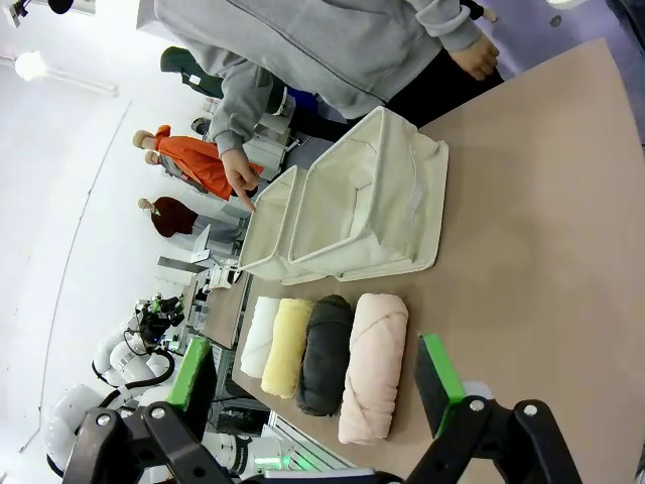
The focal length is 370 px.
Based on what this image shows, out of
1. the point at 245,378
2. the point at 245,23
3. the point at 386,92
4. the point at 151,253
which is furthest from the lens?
the point at 151,253

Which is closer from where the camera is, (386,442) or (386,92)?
(386,442)

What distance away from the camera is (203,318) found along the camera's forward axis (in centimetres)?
315.8

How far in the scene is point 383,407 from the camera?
0.46 metres

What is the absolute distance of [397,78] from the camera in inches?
27.62

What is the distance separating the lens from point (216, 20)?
0.61m

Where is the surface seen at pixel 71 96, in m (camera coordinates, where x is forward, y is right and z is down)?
(4.046, -3.641, -2.199)

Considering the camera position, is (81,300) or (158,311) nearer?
(158,311)

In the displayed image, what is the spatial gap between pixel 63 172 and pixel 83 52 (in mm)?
1628

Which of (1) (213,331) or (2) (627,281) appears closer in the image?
(2) (627,281)

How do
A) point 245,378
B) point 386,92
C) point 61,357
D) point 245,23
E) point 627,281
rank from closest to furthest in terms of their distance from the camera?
point 627,281, point 245,23, point 386,92, point 245,378, point 61,357

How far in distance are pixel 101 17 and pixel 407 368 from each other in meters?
4.72

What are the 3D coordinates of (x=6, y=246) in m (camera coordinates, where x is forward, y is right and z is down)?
(3.300, -3.929, -0.033)

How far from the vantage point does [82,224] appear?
3.96 m

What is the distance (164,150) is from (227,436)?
2252mm

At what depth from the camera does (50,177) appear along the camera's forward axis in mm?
3784

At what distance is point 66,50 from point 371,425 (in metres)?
5.38

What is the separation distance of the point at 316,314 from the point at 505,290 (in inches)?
12.92

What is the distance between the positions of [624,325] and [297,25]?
689 mm

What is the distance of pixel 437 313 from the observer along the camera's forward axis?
1.563 feet

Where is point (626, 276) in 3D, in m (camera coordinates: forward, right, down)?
(0.260, 0.284, 0.026)

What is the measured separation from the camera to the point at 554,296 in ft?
1.08

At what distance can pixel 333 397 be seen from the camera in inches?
22.74
